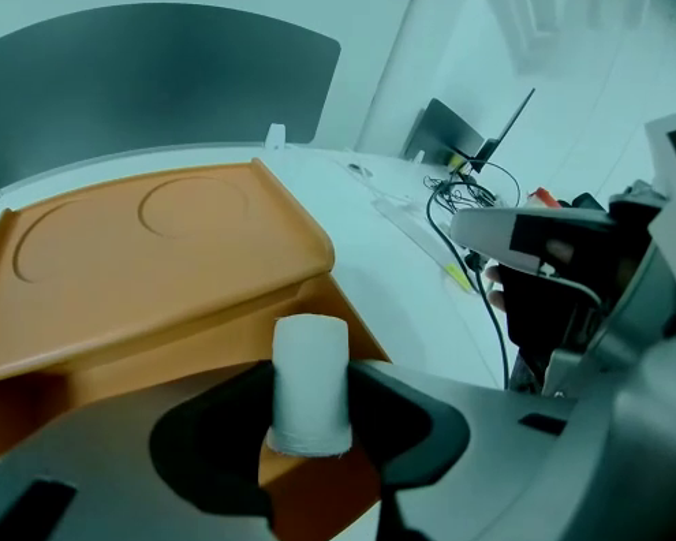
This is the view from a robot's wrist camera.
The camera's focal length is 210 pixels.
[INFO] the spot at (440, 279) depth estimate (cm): 30.6
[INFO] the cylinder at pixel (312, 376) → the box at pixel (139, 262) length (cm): 11.5
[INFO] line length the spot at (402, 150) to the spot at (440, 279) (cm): 65.7
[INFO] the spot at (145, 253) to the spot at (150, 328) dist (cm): 4.8
